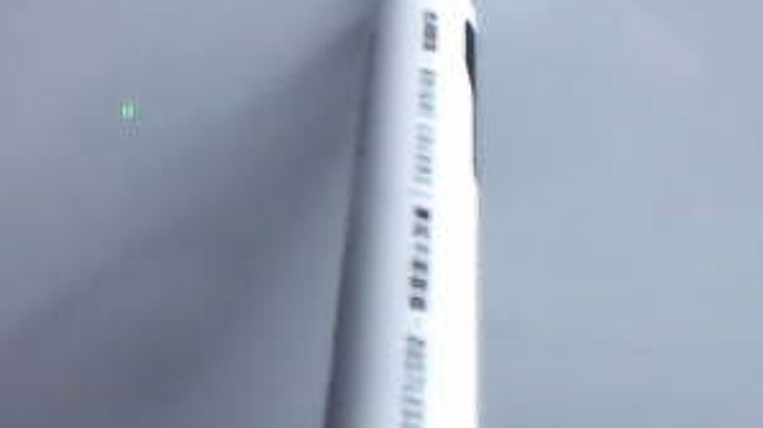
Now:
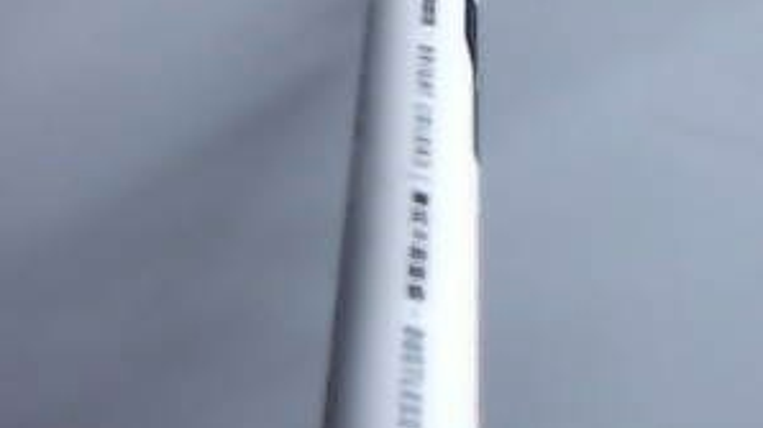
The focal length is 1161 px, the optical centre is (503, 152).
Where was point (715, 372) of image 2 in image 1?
out of view
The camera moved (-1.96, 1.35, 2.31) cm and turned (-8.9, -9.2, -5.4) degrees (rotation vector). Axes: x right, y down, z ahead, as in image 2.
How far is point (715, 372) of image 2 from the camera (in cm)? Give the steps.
Match in image 1: out of view, so can't triangulate
Depth by eye ~ 20.4 cm
